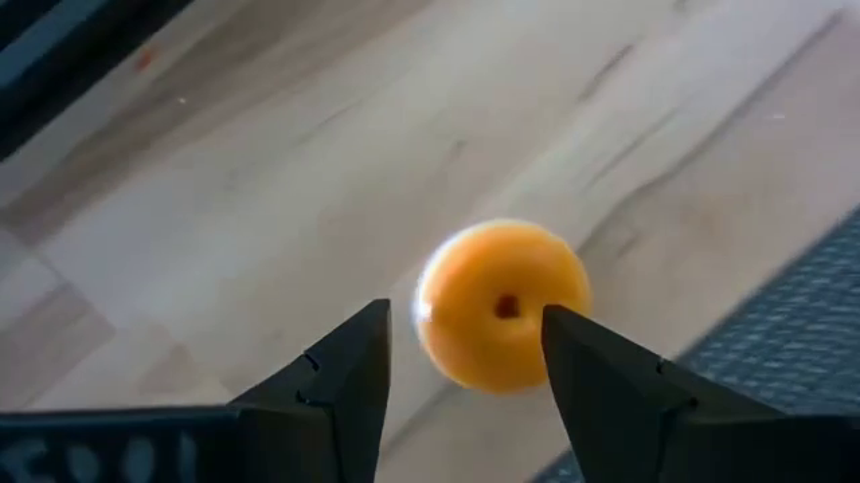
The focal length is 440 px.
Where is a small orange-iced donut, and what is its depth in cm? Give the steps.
Pixel: (503, 270)
Opposite edges: (450, 378), (545, 230)
Span in pixels = sqrt((545 - 450)**2 + (378 - 230)**2) = 176 px
Real span ~ 5.3 cm
Depth = focal length * real span / span in pixels = 440 * 5.3 / 176 = 13.2 cm
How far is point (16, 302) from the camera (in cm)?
12.7
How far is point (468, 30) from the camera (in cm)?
13.8
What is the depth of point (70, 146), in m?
0.125
